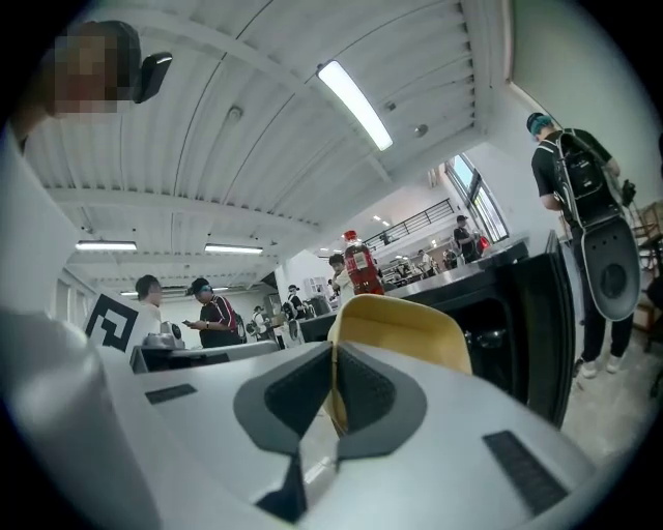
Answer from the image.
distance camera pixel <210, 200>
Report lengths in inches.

71.0 in

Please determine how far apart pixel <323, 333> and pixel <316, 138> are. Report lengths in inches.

80.8 in

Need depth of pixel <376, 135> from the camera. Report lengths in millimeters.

1377 mm

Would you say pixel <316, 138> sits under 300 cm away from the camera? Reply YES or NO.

YES

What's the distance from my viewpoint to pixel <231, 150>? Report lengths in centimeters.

130.4 cm

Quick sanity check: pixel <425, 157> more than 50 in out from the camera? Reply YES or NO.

YES

